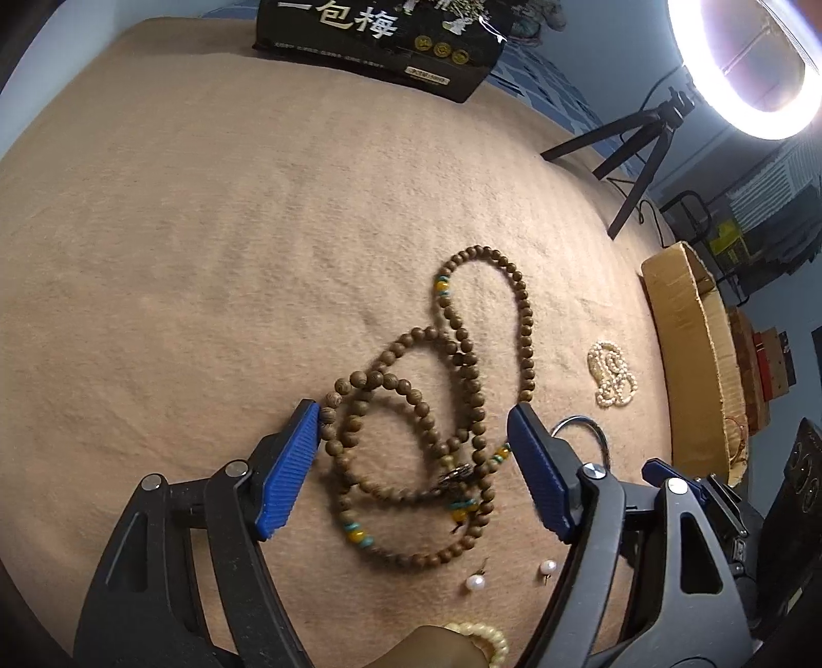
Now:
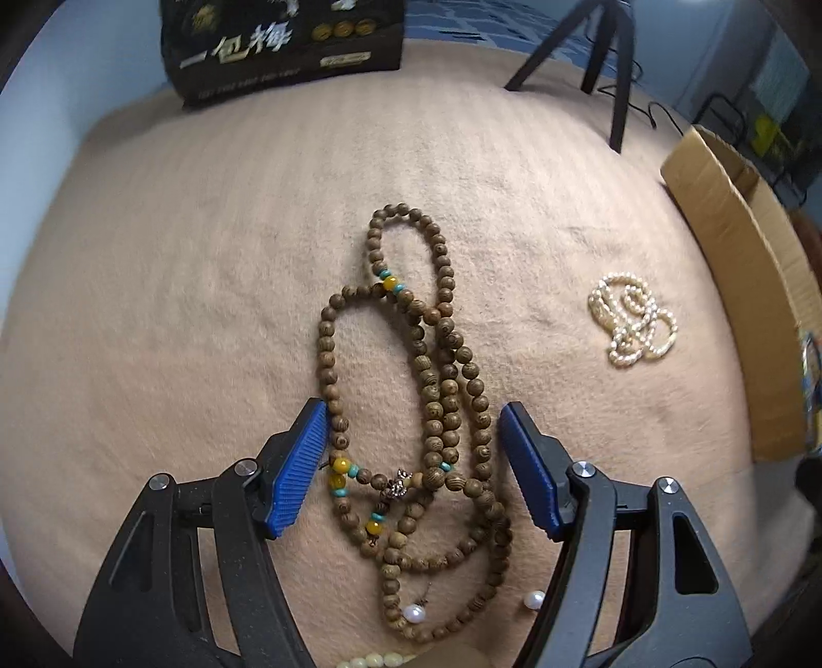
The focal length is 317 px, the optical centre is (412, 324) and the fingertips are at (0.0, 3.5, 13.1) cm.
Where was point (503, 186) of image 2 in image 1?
[545, 253]
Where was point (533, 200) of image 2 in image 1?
[562, 270]
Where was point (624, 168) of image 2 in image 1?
[617, 257]
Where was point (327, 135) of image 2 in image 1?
[413, 149]
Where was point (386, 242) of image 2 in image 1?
[468, 275]
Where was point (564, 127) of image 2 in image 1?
[582, 208]
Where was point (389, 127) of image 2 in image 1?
[465, 165]
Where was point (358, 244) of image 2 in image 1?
[449, 270]
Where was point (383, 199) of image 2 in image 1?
[466, 235]
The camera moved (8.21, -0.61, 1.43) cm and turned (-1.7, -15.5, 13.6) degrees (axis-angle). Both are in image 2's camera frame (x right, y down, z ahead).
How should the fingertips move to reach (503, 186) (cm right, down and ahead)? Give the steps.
Match in image 1: (545, 253)
Lens distortion: large, but it mostly cancels out here
With the camera's turn undone = (545, 253) rotated by (1.7, 15.5, -13.6) degrees = (636, 185)
Parallax in x = 636 - 503 = 133 px
Pixels from centre = 636 - 412 = 224 px
Depth = (focal length * move right - pixels from centre * move ahead) / parallax = (317 * 8.21 - 224 * 1.43) / 133 = (2602.57 - 320.32) / 133 = 2282.25 / 133 = 17.2 cm
Right of the camera ~ 5.4 cm
Down from the camera ~ -8.2 cm
From the fingertips = (right, down, depth) - fingertips = (5.4, -8.2, 17.2) - (0.0, 3.5, 13.1) = (5.4, -11.7, 4.1) cm
Is that point where the fingertips would close? no
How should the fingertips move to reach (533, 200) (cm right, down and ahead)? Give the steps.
Match in image 1: (562, 270)
Lens distortion: large, but it mostly cancels out here
With the camera's turn undone = (562, 270) rotated by (1.7, 15.5, -13.6) degrees = (663, 197)
Parallax in x = 663 - 533 = 130 px
Pixels from centre = 663 - 412 = 251 px
Depth = (focal length * move right - pixels from centre * move ahead) / parallax = (317 * 8.21 - 251 * 1.43) / 130 = (2602.57 - 358.93) / 130 = 2243.64 / 130 = 17.3 cm
Right of the camera ~ 7.4 cm
Down from the camera ~ -7.5 cm
From the fingertips = (right, down, depth) - fingertips = (7.4, -7.5, 17.3) - (0.0, 3.5, 13.1) = (7.4, -11.0, 4.2) cm
Is that point where the fingertips would close? no
